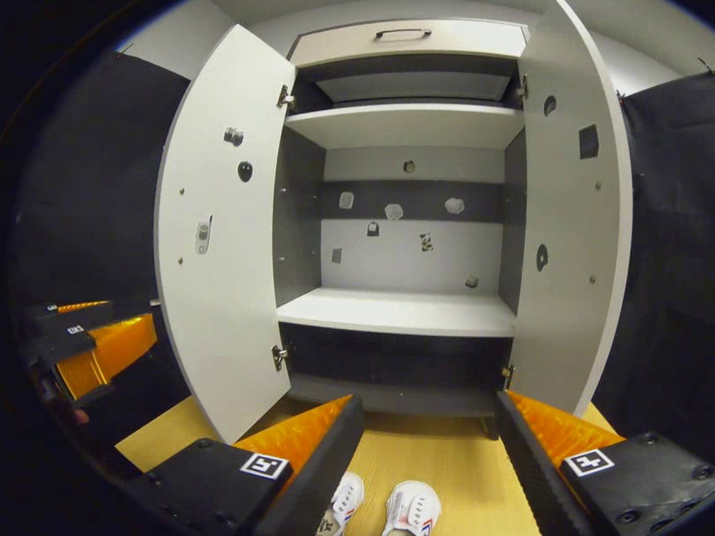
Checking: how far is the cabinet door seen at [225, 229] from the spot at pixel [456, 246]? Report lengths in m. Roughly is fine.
Roughly 0.56 metres.
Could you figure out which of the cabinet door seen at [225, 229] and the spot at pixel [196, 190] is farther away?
The cabinet door seen at [225, 229], by depth.
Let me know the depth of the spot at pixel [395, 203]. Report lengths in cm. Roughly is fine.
Close to 75 centimetres.
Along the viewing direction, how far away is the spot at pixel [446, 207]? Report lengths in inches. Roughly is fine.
It's about 28 inches away.
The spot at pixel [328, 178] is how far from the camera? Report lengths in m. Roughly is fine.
That's 0.79 metres.
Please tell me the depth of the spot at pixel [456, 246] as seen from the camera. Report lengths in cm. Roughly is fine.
I'd estimate 72 centimetres.
